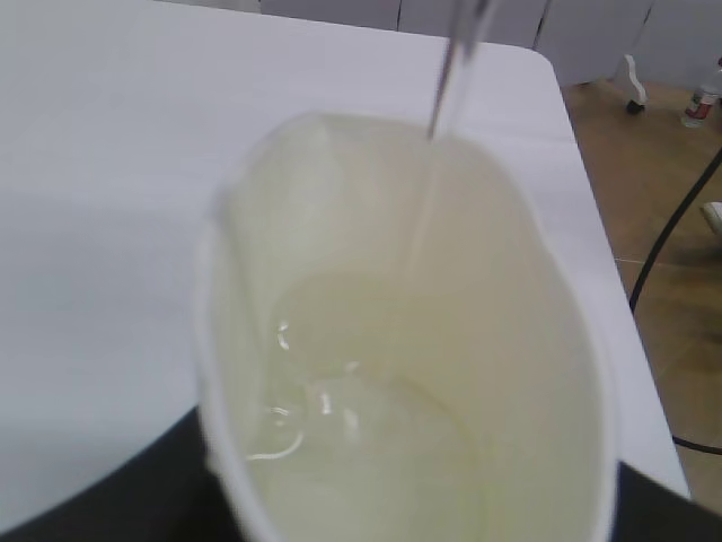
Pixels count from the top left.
(1) The spot at pixel (621, 61) is how far from the spot at pixel (681, 251)? Answer in centimetres.
Solution: 74.9 centimetres.
(2) depth from camera for the spot at pixel (428, 127)
Answer in centimetres.
Solution: 36.7 centimetres.
(3) So how far is the spot at pixel (288, 512) from the spot at pixel (695, 353)? Answer in centimetres.
Solution: 116.9 centimetres.
(4) checking depth order, the spot at pixel (695, 353) or the spot at pixel (288, 512) nearer the camera?
Solution: The spot at pixel (288, 512).
(5) Along the viewing direction, how far away is the spot at pixel (663, 103)? Answer in centimetres.
Solution: 183.7 centimetres.
(6) Which has the larger depth value, the spot at pixel (681, 251) or the spot at pixel (621, 61)?
Solution: The spot at pixel (621, 61).
(7) How far from the spot at pixel (714, 456) is the spot at pixel (663, 103)? Answer in centimetres.
Solution: 127.3 centimetres.
